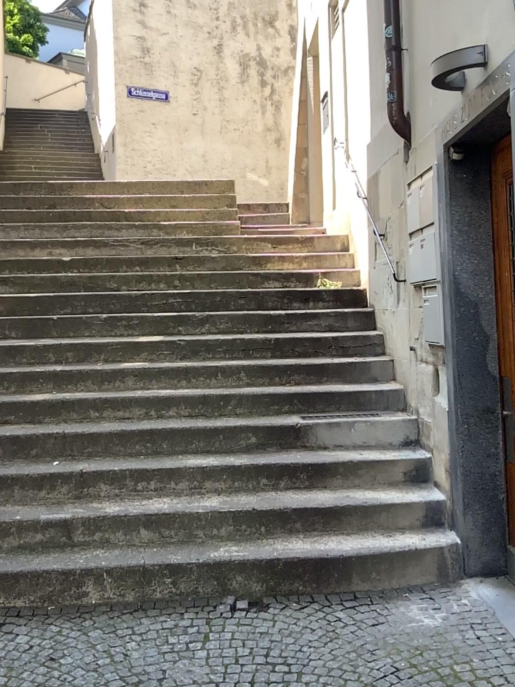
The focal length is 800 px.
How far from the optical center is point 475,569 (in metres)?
4.08

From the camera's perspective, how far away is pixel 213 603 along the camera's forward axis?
149 inches

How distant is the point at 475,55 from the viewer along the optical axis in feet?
11.1

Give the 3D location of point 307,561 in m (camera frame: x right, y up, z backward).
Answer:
(0.24, -1.05, -3.94)

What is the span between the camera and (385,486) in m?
4.43

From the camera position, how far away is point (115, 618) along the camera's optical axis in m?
3.64

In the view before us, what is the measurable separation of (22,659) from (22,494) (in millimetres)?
1208

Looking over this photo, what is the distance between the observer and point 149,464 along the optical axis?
4593 mm

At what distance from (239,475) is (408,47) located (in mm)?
2685

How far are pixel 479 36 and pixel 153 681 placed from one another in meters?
2.90

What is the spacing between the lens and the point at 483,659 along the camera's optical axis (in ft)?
10.4

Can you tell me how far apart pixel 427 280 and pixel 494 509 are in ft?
4.25

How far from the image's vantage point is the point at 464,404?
160 inches

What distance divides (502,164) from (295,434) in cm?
207

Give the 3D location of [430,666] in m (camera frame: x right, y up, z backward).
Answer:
(0.66, -1.22, -3.15)

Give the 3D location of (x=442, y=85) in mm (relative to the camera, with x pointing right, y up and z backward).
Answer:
(912, 1274, -3916)

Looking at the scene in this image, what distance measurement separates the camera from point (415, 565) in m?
4.03
